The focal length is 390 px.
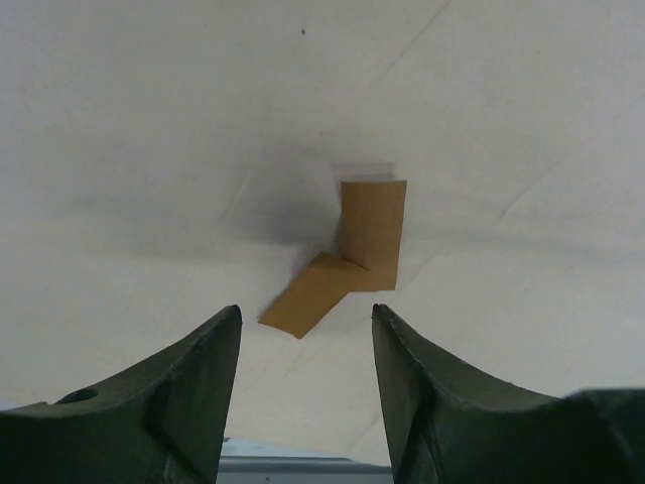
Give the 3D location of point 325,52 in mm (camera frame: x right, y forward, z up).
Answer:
(-1, 129, 63)

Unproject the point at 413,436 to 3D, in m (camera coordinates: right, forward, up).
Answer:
(0.019, 0.086, -0.042)

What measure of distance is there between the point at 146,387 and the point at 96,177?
10.6 centimetres

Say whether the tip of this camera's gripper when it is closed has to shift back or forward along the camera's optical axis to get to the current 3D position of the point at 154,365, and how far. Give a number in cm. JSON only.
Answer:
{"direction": "back", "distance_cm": 5.9}

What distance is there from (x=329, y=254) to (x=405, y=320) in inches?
2.24

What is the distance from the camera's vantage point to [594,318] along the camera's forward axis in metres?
0.198

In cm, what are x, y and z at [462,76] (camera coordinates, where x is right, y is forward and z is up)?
(4.6, 13.4, 5.8)

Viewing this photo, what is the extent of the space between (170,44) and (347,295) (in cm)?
12.2

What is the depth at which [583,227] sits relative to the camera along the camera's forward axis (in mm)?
168

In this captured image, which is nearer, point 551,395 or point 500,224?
point 500,224

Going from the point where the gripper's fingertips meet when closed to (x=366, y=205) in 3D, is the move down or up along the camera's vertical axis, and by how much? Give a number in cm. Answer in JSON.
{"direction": "up", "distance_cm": 4.0}

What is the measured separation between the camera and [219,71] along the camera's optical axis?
0.429 feet

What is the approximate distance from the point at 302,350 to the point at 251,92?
0.129m

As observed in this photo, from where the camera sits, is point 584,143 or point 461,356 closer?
point 584,143

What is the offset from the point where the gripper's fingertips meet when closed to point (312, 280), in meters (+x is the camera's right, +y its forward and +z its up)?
(0.001, 0.026, 0.009)

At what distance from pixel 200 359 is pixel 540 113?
140 mm

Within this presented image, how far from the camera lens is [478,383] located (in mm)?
76

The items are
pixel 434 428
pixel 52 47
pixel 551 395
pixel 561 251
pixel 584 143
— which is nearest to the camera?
pixel 434 428

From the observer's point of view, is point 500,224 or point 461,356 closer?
point 500,224

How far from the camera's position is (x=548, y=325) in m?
0.200

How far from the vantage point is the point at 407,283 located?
183 mm

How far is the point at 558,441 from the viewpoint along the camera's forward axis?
0.129 ft

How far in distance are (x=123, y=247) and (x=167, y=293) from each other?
0.029 m

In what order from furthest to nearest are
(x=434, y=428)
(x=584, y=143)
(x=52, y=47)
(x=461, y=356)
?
(x=461, y=356)
(x=584, y=143)
(x=52, y=47)
(x=434, y=428)

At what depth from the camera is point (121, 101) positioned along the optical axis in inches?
5.31

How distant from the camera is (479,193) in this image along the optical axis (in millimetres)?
158

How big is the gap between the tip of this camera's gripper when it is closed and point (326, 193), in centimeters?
4.6
